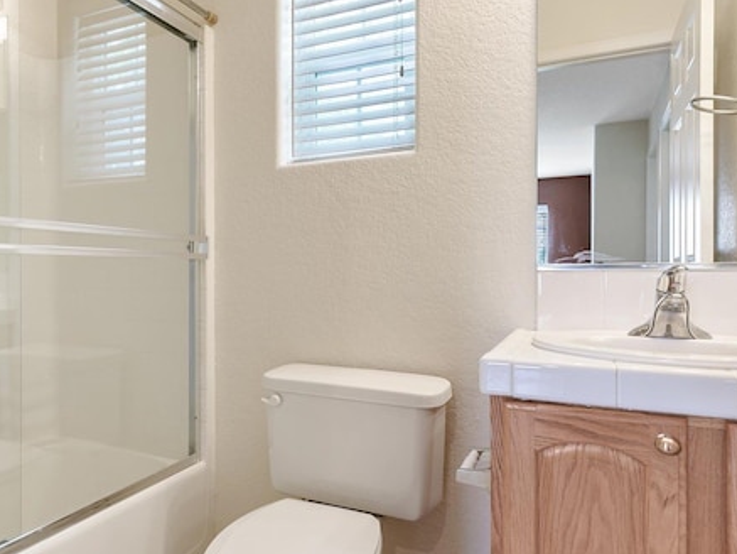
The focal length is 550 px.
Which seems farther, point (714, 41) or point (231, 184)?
point (231, 184)

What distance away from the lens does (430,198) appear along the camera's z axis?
1.63 m

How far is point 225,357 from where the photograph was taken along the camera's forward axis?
1878 millimetres

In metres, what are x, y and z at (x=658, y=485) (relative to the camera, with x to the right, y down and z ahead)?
(0.48, 0.35, 0.98)

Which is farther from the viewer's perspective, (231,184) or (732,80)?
(231,184)

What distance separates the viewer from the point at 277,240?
180cm

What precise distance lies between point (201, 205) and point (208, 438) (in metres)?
0.81

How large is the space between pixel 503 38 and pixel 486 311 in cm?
75

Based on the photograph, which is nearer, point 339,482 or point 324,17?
point 339,482

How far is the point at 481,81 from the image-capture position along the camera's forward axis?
1583 millimetres

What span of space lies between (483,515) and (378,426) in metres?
0.43

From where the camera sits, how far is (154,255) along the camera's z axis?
176 centimetres

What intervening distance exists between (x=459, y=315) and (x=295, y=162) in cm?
73

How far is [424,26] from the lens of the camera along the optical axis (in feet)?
5.38

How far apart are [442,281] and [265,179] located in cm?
68

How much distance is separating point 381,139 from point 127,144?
0.91 metres

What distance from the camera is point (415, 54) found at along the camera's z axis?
1667 mm

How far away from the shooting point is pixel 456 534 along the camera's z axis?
1615mm

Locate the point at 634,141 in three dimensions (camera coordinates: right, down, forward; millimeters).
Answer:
(682, -351, 1514)

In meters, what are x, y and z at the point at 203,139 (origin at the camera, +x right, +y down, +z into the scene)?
(-0.57, -0.47, 1.85)

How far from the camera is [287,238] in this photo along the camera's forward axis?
5.86ft
